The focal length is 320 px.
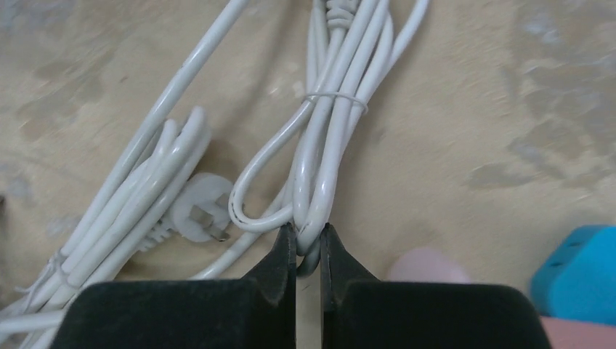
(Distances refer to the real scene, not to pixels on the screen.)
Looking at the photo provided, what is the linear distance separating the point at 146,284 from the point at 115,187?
0.456 feet

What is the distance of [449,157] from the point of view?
0.17 metres

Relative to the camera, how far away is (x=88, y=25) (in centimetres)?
19.6

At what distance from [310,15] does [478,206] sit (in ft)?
0.47

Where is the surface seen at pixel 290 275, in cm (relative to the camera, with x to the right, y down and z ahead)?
(-0.7, 2.8, 9.0)

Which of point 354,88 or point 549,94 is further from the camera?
point 549,94

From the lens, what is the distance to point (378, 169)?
0.563ft

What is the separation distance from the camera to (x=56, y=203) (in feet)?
0.60

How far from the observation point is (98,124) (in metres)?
0.19

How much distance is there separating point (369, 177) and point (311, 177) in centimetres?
4.7

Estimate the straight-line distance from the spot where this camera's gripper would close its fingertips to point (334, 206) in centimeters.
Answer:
2.9

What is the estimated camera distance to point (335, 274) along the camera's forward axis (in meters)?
0.09

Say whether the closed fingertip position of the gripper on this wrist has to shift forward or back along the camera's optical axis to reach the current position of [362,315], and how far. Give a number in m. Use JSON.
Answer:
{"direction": "back", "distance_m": 0.115}

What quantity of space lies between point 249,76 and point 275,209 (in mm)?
82

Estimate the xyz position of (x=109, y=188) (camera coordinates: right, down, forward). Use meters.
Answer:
(-0.097, 0.005, 0.149)

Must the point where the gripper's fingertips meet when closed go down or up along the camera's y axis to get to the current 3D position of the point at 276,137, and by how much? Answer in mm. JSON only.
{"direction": "up", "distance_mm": 47}

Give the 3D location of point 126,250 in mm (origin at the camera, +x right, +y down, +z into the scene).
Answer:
(-88, 34, 147)

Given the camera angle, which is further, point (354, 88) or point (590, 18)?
point (590, 18)

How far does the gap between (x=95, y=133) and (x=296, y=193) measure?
13.8 cm

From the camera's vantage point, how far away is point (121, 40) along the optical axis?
19.3 centimetres

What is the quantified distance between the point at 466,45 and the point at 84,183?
0.23 meters

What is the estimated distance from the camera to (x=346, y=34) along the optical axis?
154 millimetres

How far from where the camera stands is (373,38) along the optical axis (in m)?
0.15

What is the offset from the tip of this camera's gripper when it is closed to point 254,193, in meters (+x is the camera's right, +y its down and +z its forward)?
(-0.031, -0.018, 0.027)

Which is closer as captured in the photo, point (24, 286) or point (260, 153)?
point (260, 153)
